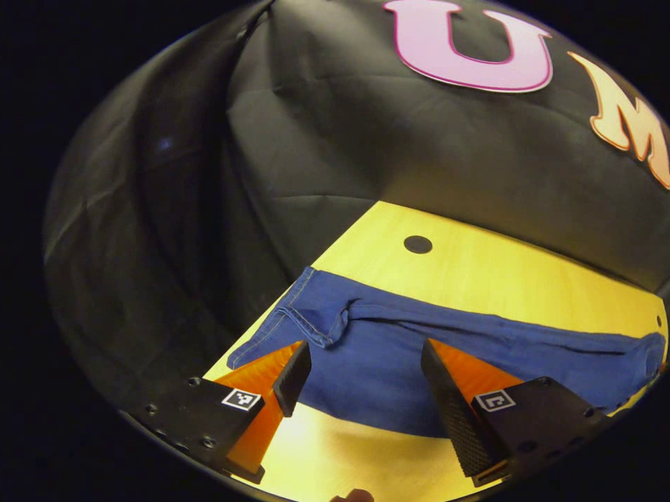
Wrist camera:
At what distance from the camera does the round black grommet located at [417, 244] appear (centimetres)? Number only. 40.0
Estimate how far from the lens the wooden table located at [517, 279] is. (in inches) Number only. 11.6
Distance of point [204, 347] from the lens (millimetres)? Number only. 515
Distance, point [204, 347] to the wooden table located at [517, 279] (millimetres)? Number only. 790
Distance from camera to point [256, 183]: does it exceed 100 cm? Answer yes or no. No.
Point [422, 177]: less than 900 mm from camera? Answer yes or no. Yes.
